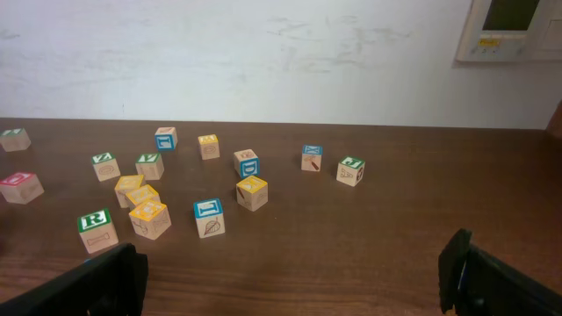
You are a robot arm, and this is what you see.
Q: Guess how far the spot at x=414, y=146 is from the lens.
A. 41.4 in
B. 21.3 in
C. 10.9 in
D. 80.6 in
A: B
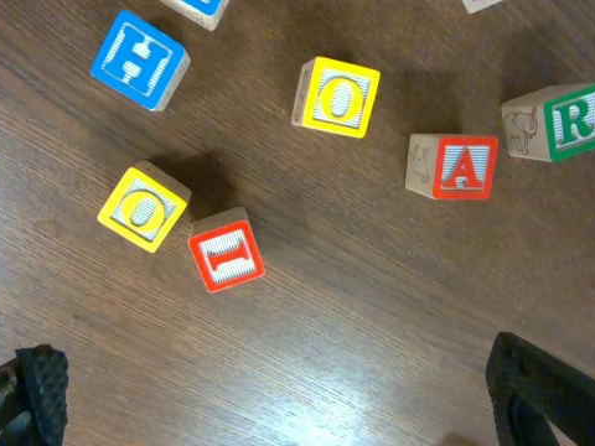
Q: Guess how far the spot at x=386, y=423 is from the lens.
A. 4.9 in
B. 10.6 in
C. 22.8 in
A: B
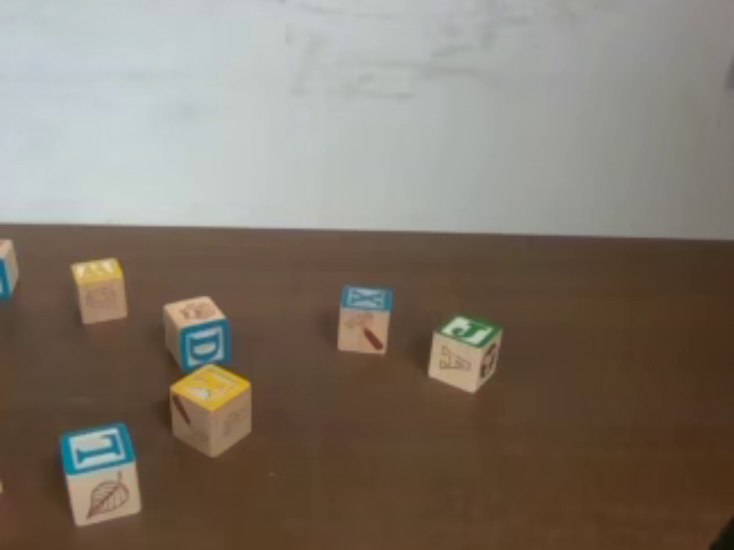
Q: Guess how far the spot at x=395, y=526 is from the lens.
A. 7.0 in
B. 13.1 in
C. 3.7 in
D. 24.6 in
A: B
